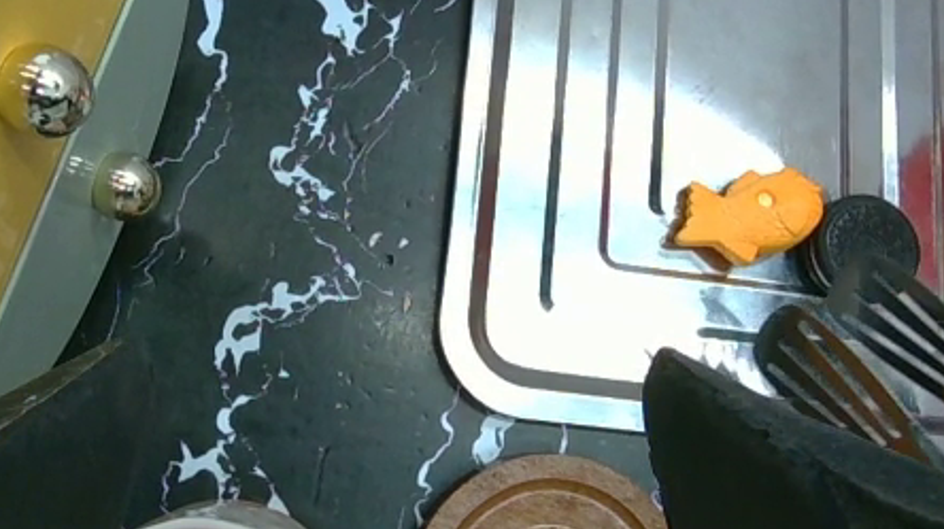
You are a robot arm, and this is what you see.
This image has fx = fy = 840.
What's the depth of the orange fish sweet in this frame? Approx. 336 mm
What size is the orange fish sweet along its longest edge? Approx. 61 mm
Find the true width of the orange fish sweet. Approx. 36 mm
